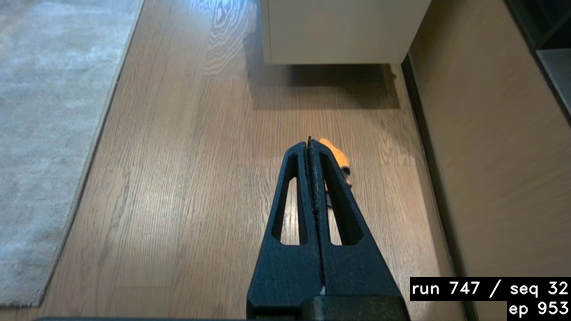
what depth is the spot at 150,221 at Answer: 71.9 centimetres
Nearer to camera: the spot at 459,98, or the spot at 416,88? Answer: the spot at 459,98
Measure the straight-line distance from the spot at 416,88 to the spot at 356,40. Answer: 24.0 centimetres
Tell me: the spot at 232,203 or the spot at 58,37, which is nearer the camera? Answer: the spot at 232,203
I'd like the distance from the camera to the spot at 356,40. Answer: 74.7 centimetres
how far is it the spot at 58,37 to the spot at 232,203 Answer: 88.2 centimetres
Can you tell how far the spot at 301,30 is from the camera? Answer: 71.7 centimetres
